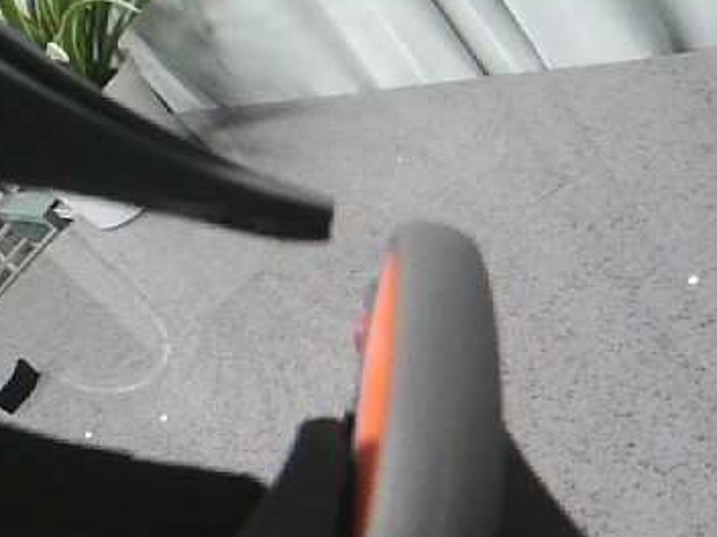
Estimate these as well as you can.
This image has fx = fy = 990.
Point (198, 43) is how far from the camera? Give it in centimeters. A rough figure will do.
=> Around 110 centimeters.
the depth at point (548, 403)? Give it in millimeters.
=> Around 518 millimeters.
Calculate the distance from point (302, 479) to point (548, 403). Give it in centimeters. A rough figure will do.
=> Around 44 centimeters.
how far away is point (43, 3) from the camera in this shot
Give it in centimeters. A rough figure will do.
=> Around 103 centimeters.
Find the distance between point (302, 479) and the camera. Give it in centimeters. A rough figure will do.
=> Around 10 centimeters.
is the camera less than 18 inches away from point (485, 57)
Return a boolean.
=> False
